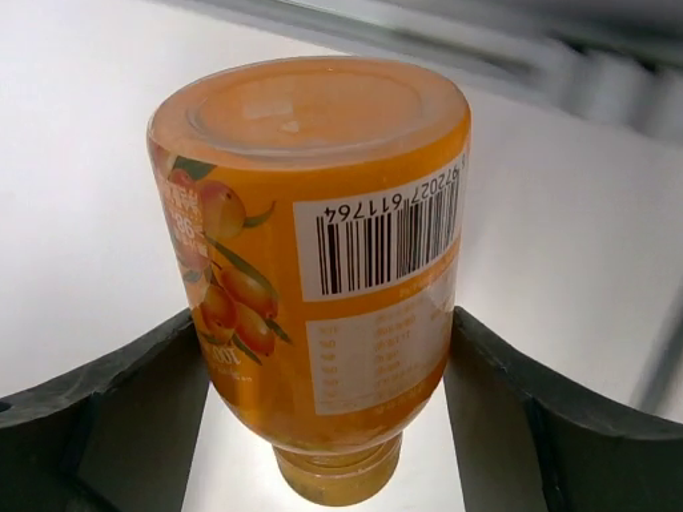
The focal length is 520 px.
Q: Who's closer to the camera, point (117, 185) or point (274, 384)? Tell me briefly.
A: Looks like point (274, 384).
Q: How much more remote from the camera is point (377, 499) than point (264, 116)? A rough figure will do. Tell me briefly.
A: Depth difference is 167 mm.
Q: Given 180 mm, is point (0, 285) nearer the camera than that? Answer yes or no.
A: no
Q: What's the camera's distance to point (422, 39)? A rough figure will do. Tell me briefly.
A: That's 236 mm.
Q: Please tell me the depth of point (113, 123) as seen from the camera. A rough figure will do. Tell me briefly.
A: Close to 259 mm.
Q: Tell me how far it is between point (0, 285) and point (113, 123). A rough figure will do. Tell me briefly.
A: It comes to 117 mm.
